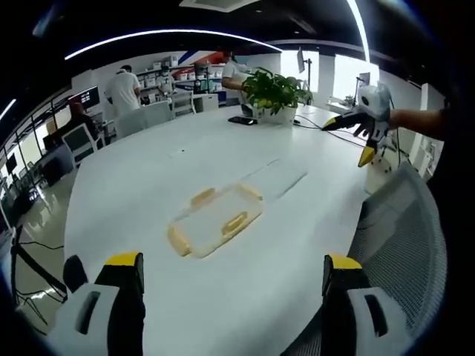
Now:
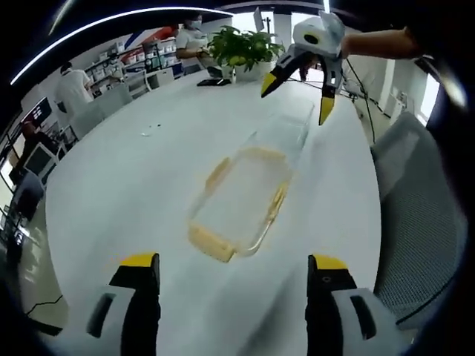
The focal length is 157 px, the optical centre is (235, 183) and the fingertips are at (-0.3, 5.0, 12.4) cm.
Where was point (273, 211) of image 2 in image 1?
[228, 233]
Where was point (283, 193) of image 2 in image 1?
[244, 223]
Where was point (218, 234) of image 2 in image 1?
[185, 237]
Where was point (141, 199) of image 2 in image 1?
[148, 201]
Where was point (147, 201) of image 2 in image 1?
[151, 203]
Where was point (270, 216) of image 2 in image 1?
[225, 236]
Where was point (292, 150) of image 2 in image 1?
[270, 194]
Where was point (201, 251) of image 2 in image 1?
[170, 244]
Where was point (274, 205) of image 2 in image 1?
[228, 228]
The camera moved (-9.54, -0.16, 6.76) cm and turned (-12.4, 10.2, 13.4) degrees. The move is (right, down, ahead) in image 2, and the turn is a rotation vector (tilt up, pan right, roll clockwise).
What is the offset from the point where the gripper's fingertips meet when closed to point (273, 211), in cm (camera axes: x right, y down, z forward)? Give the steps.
Same point in image 1: (228, 233)
Lens distortion: small
Corrected for the turn = (228, 233) rotated by (12.4, -10.2, -13.4) degrees = (208, 202)
Parallax in x = 208 - 273 = -65 px
Pixels from centre = 208 - 235 = -27 px
Depth = (focal length * move right - pixels from centre * move ahead) / parallax = (157 * (-9.54) - (-27) * 6.76) / (-65) = (-1497.78 - (-182.52)) / (-65) = -1315.26 / (-65) = 20.2 cm
Right of the camera ≈ 5.1 cm
Down from the camera ≈ 3.6 cm
From the fingertips = (right, down, depth) - fingertips = (5.1, 3.6, 20.2) - (-0.3, 5.0, 12.4) = (5.4, -1.4, 7.8) cm
If I closed now, would that point be between the fingertips? no
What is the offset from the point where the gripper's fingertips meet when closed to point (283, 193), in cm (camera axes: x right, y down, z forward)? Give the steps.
Same point in image 1: (244, 223)
Lens distortion: small
Corrected for the turn = (244, 223) rotated by (12.4, -10.2, -13.4) degrees = (221, 189)
Parallax in x = 221 - 283 = -62 px
Pixels from centre = 221 - 235 = -14 px
Depth = (focal length * move right - pixels from centre * move ahead) / parallax = (157 * (-9.54) - (-14) * 6.76) / (-62) = (-1497.78 - (-94.64)) / (-62) = -1403.14 / (-62) = 22.6 cm
Right of the camera ≈ 7.3 cm
Down from the camera ≈ 1.5 cm
From the fingertips = (right, down, depth) - fingertips = (7.3, 1.5, 22.6) - (-0.3, 5.0, 12.4) = (7.6, -3.5, 10.2) cm
If I closed now, would that point be between the fingertips? no
